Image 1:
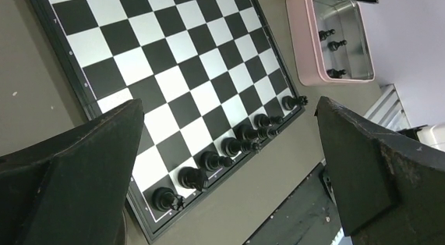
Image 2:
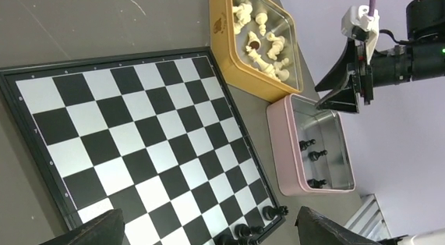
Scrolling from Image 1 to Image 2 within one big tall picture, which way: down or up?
up
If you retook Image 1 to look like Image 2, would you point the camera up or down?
up
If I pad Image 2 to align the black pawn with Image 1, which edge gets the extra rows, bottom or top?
bottom
